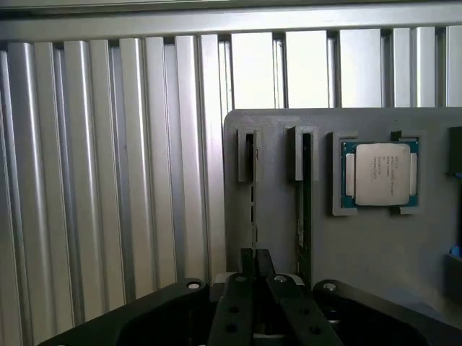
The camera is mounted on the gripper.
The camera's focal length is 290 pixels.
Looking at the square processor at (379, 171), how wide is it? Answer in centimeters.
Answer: 5.1 cm
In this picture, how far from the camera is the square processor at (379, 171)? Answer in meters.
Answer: 0.188 m
